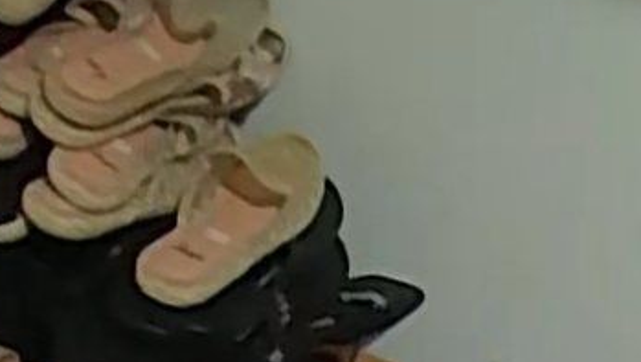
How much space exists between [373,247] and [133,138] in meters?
0.308

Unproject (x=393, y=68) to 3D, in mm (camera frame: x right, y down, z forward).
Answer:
(59, -91, 1085)

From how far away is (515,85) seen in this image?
103.3 cm

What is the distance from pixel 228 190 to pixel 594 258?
31.6cm

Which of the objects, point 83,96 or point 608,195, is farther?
point 608,195

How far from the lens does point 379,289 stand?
1184 mm

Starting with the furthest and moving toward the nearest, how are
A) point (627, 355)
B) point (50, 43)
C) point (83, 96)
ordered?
point (627, 355) → point (50, 43) → point (83, 96)

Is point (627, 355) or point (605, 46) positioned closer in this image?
point (605, 46)

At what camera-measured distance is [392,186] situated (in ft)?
3.858

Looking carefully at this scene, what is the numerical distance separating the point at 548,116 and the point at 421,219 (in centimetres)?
18.3

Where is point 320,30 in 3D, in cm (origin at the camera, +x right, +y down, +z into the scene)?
(0.0, -12.3, 108.6)

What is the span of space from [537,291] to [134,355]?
390 millimetres

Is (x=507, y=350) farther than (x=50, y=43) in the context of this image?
Yes

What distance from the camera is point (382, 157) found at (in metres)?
1.163

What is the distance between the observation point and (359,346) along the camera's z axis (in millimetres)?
1149

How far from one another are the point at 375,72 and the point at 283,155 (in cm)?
10.5

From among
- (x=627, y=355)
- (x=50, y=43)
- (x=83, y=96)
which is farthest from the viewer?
(x=627, y=355)

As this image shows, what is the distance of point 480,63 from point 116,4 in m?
0.286

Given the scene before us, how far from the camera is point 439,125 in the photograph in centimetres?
110.8

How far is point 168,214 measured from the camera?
3.289ft

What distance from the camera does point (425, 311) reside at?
47.98 inches

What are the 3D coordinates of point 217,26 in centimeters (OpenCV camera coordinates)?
(-7.8, -11.7, 100.3)

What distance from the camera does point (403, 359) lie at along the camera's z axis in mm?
1254
